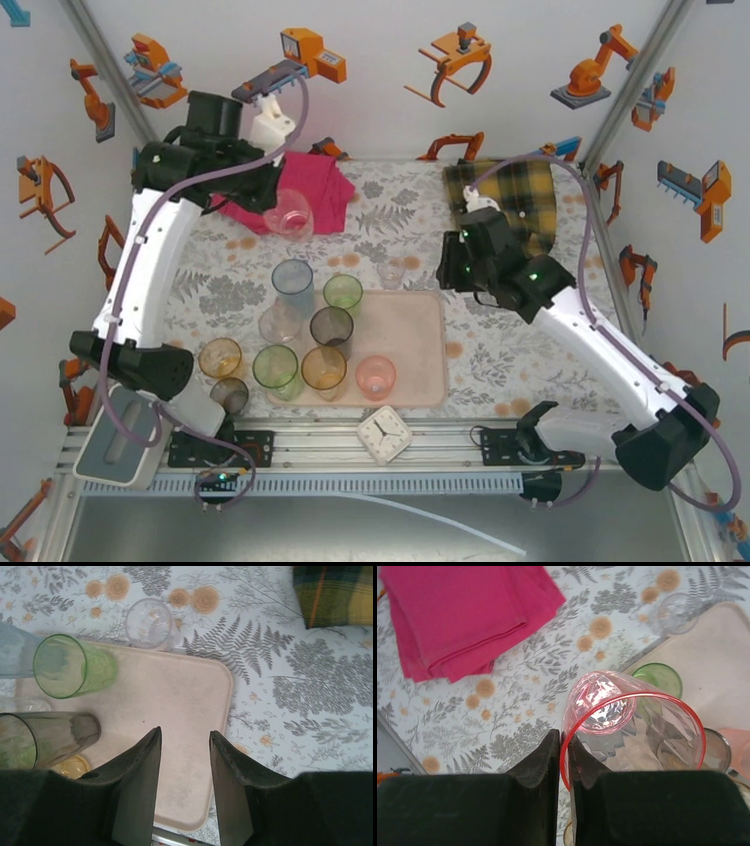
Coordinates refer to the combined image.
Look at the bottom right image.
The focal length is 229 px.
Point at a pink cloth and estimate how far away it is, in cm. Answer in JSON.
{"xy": [465, 613], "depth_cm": 41.4}
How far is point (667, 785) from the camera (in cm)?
3.3
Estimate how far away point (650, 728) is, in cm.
17.4
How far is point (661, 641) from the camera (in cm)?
42.8
